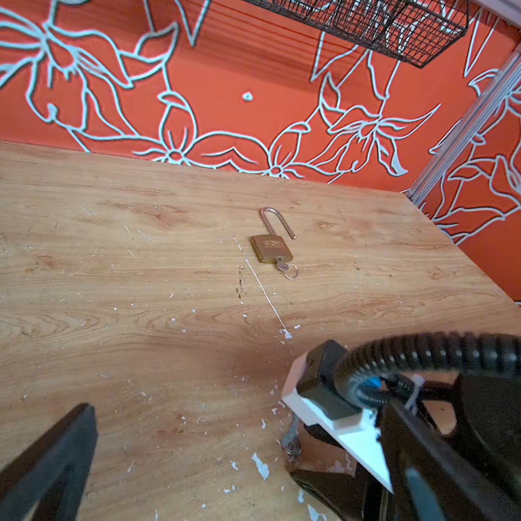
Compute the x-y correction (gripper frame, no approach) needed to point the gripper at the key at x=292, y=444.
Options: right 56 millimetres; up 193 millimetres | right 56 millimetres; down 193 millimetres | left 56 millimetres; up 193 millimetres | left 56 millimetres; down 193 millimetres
right 56 millimetres; down 193 millimetres
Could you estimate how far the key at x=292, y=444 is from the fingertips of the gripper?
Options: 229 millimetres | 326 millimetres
229 millimetres
